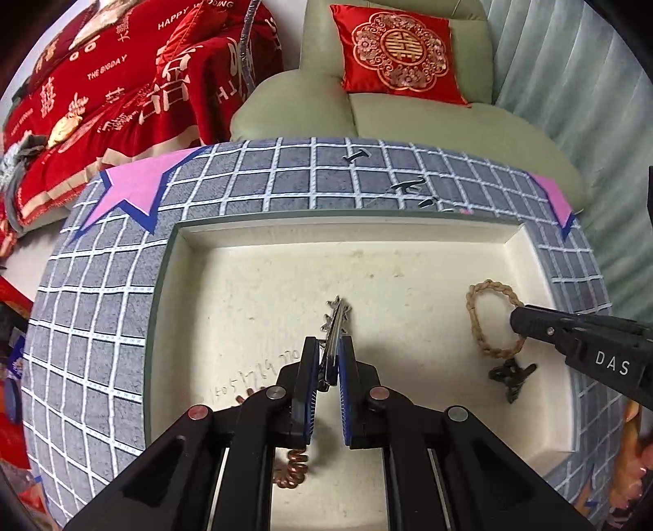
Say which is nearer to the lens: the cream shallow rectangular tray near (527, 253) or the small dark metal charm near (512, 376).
The small dark metal charm sits closer.
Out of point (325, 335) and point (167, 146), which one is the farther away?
point (167, 146)
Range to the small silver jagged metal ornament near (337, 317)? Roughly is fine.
Estimated at 153mm.
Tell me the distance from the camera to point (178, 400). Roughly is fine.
The camera is 125mm from point (178, 400).
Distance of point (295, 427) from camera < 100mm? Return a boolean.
true
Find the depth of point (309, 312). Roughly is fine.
The camera is 161mm from point (309, 312).
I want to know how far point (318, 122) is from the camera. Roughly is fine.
It's roughly 401mm from the lens.
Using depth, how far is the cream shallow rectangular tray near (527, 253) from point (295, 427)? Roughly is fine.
Estimated: 224mm.
